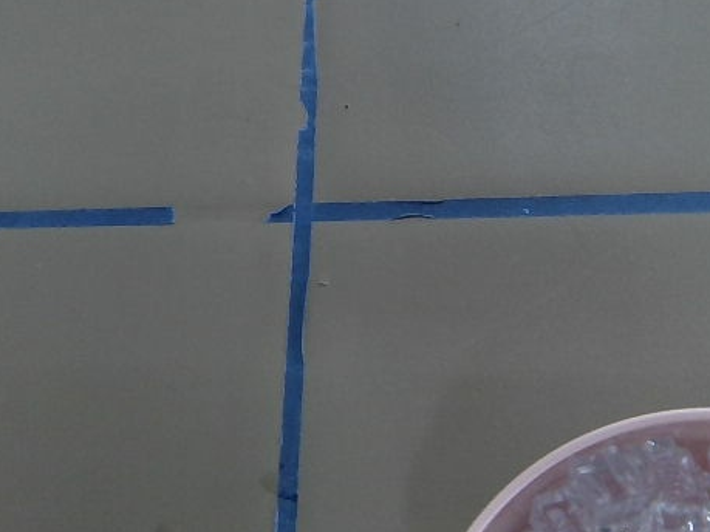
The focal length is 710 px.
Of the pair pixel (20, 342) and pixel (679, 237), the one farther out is pixel (20, 342).
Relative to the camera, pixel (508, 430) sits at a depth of 336 mm.
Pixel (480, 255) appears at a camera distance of 353 mm.
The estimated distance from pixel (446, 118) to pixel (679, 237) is 129 mm.
